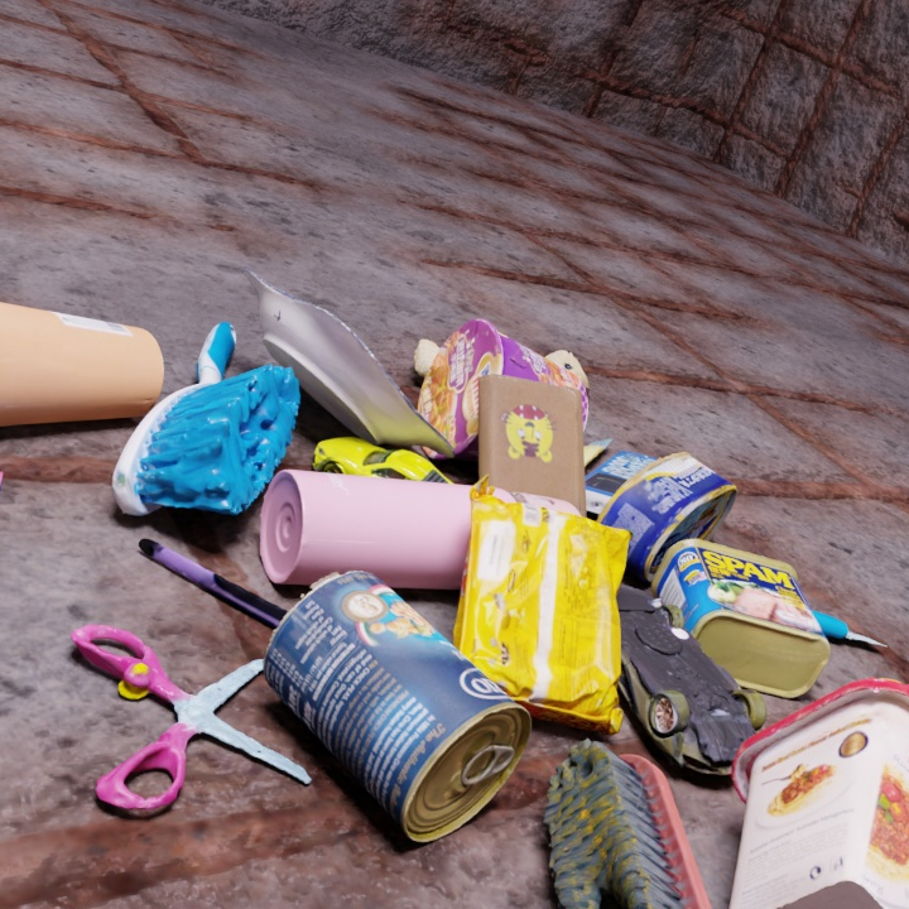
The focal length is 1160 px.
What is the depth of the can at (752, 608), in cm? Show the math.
Opposite edges: (672, 545), (817, 678)
True size across the line of sight ≈ 13.1 cm
Apparent size = sqrt((817 - 672)^2 + (678 - 545)^2) = 197 px
Depth = focal length * true size / apparent size = 1160 * 13.1 / 197 = 77.1 cm
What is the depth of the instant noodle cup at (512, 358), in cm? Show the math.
Opposite edges: (419, 389), (587, 388)
True size across the line of sight ≈ 13.0 cm
Apparent size = sqrt((587 - 419)^2 + (389 - 388)^2) = 168 px
Depth = focal length * true size / apparent size = 1160 * 13.0 / 168 = 89.8 cm
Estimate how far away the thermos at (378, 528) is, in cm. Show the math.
Opposite edges: (260, 526), (469, 536)
True size across the line of sight ≈ 12.6 cm
Apparent size = sqrt((469 - 260)^2 + (536 - 526)^2) = 209 px
Depth = focal length * true size / apparent size = 1160 * 12.6 / 209 = 69.9 cm
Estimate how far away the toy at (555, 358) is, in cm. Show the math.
Opposite edges: (412, 357), (581, 365)
True size across the line of sight ≈ 14.5 cm
Apparent size = sqrt((581 - 412)^2 + (365 - 357)^2) = 169 px
Depth = focal length * true size / apparent size = 1160 * 14.5 / 169 = 99.5 cm
